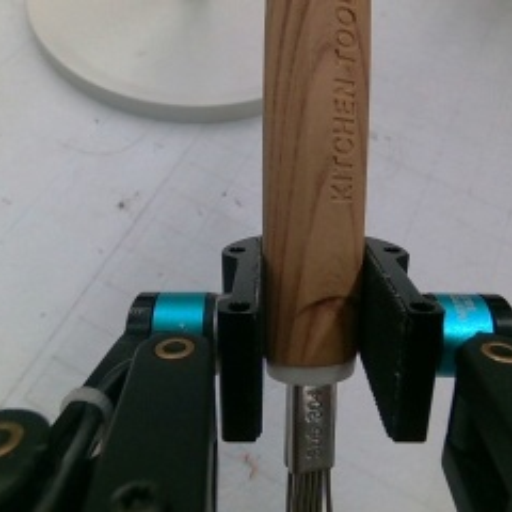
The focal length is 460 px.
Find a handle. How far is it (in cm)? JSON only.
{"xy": [318, 28], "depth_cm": 8.0}
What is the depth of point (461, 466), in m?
0.066
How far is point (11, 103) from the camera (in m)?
0.257
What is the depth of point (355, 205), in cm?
8.2
